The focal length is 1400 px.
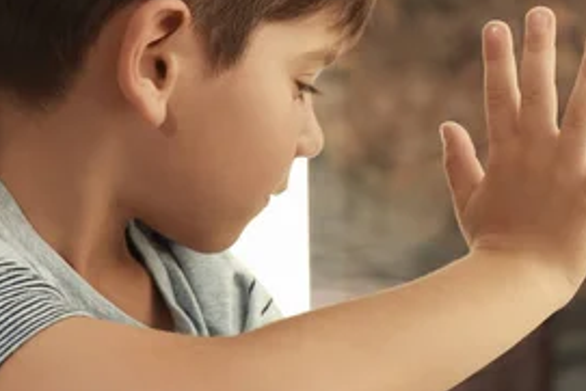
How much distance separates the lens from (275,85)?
809mm

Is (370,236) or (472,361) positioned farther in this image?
(370,236)

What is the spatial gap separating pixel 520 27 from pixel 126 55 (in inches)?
43.7

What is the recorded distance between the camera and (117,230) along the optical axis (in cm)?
88

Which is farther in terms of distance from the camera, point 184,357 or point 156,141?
point 156,141

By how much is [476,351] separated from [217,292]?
0.26 m

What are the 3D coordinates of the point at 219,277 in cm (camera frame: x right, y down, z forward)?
(-5, 6, 96)

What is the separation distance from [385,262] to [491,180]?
108 centimetres

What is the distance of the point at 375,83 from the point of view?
6.21 ft

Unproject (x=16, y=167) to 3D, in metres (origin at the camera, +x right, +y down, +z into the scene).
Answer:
(-0.16, -0.02, 0.83)

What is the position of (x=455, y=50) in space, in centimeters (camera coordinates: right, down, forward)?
(22, -19, 187)

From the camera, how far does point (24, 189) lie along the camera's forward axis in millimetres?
830

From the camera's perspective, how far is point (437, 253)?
189 centimetres

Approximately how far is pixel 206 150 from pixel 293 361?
0.57ft

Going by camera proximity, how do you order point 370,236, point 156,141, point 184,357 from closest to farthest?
point 184,357 < point 156,141 < point 370,236

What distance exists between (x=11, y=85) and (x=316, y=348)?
0.27 m

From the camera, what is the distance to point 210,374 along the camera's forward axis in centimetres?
67

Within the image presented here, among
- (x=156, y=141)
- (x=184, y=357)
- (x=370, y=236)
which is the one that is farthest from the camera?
(x=370, y=236)

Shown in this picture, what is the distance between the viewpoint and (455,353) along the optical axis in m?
0.73

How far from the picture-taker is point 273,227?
1.24m

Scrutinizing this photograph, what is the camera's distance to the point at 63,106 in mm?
818

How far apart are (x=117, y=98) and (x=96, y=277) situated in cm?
13

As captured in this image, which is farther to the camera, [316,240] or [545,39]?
[316,240]
